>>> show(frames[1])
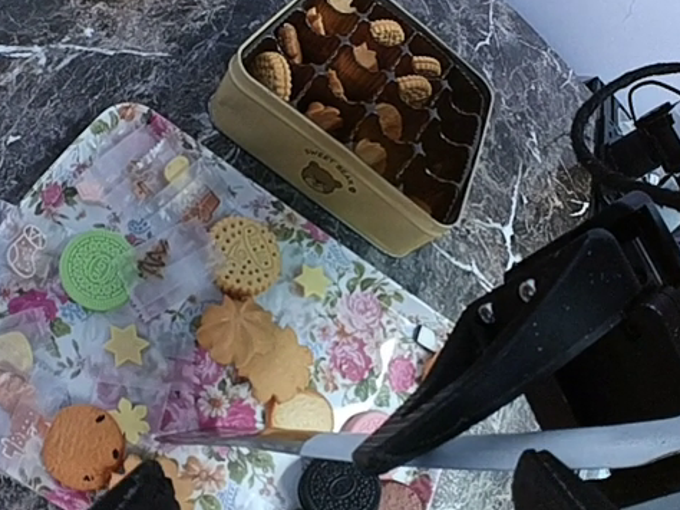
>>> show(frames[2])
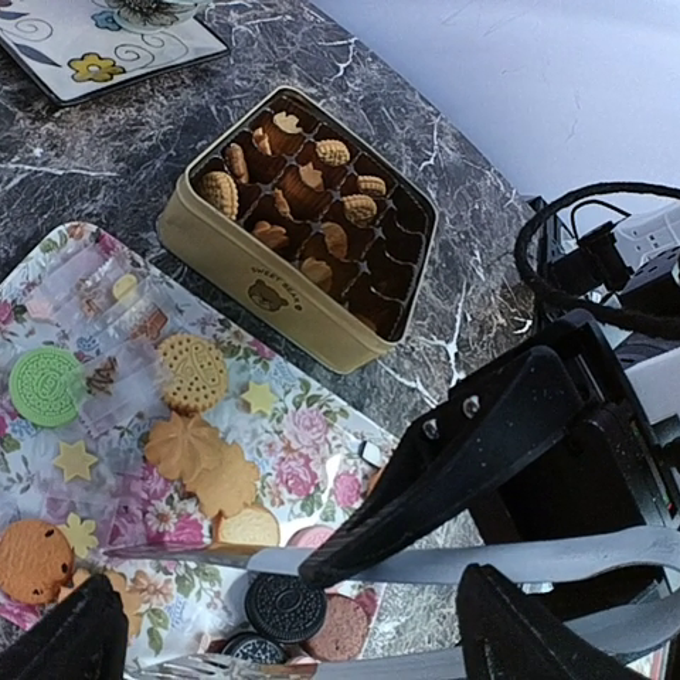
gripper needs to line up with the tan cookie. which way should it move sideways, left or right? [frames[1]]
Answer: Left.
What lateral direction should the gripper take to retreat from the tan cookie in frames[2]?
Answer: Right.
